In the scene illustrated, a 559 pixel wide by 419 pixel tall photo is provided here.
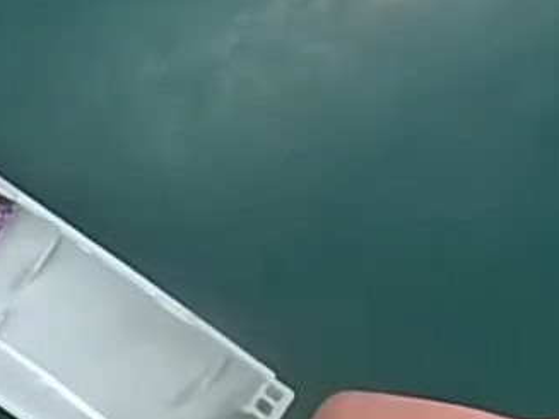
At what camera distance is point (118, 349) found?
232 millimetres

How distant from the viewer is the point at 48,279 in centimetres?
22.4

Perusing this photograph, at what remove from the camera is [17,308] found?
0.222m

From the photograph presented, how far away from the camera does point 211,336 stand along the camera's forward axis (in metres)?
0.231
